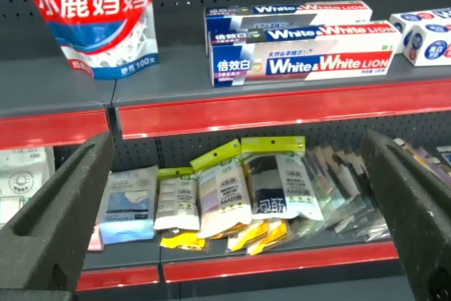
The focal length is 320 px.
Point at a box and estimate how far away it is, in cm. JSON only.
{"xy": [345, 50], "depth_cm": 38.2}
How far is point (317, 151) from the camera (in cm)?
84.6
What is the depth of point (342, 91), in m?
0.395
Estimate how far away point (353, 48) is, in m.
0.381
